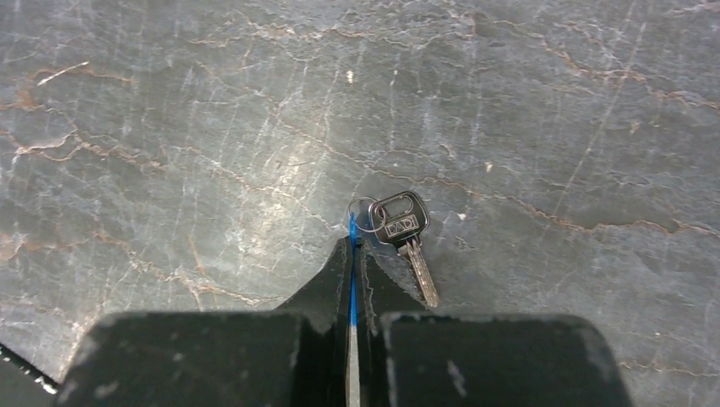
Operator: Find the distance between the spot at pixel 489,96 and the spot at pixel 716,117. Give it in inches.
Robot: ~3.3 in
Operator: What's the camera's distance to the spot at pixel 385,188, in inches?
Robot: 6.5 in.
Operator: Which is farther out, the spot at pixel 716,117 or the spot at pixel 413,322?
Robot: I'd go with the spot at pixel 716,117.
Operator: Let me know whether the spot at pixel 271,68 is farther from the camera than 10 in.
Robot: no
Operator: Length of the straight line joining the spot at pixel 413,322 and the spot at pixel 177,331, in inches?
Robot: About 0.8 in, straight-line.
